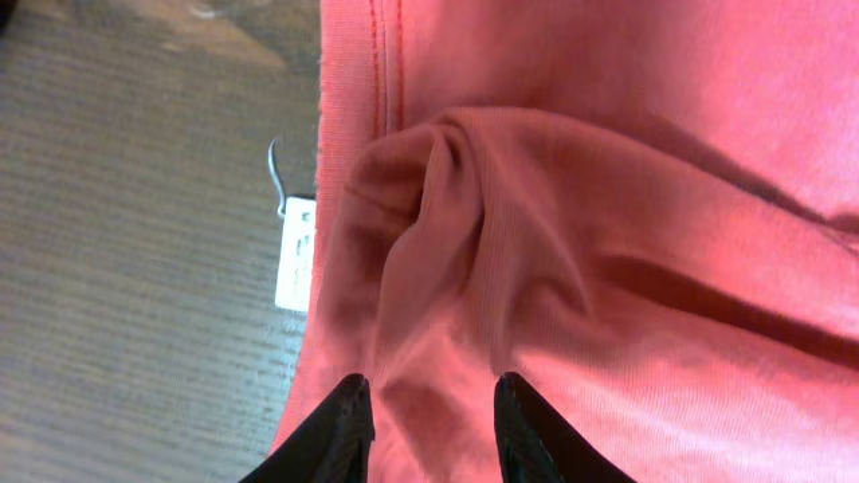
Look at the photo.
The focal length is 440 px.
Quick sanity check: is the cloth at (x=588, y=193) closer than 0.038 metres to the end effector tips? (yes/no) no
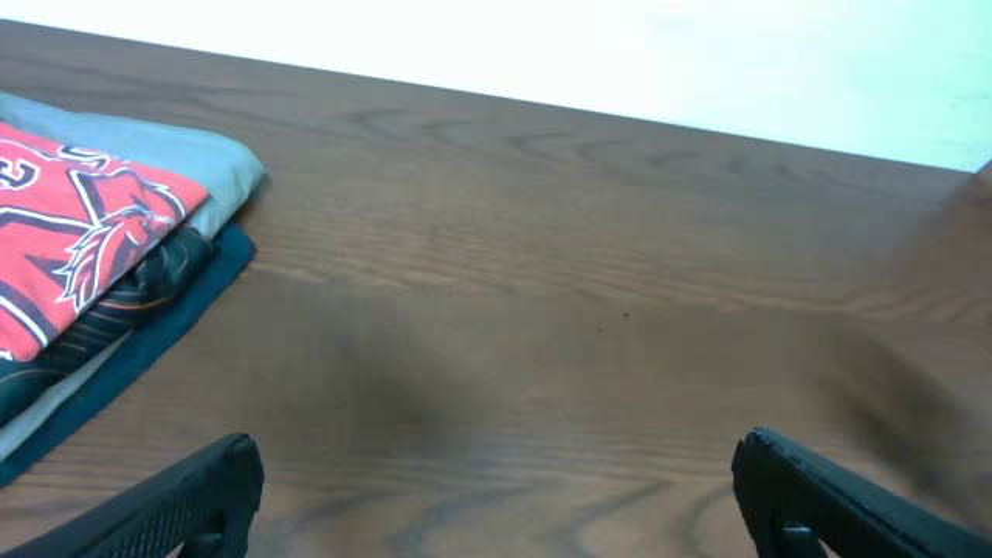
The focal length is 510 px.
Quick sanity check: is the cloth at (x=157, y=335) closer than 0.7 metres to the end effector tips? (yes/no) yes
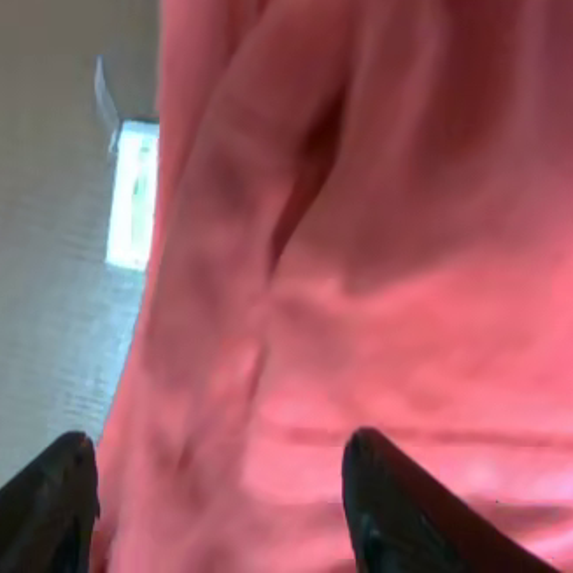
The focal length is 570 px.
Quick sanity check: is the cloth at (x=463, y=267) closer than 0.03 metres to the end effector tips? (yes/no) no
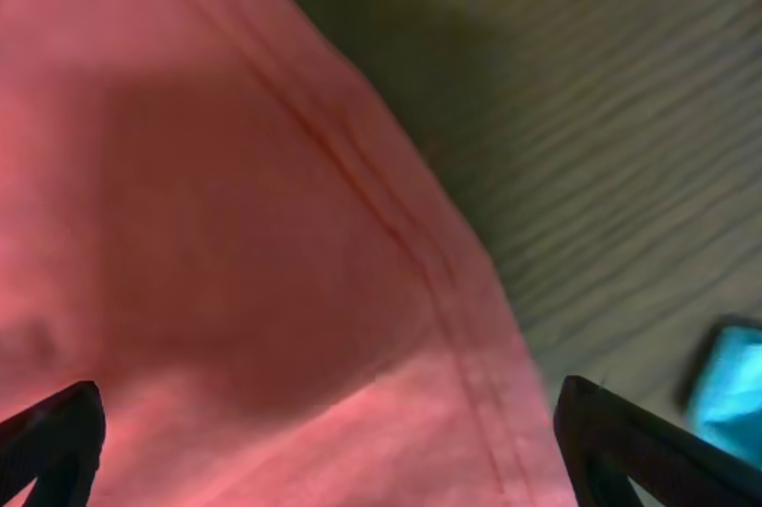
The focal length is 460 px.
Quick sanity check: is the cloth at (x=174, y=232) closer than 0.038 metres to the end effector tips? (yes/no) no
